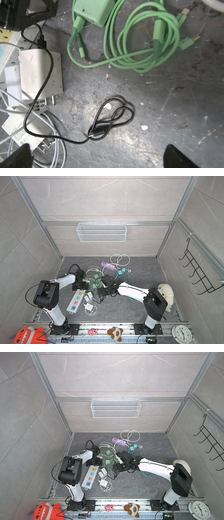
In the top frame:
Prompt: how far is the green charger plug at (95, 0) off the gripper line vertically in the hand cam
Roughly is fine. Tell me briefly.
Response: Target offset 9 cm up.

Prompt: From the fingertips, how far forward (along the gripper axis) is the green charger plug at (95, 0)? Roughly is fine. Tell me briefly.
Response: Around 11 cm to go.

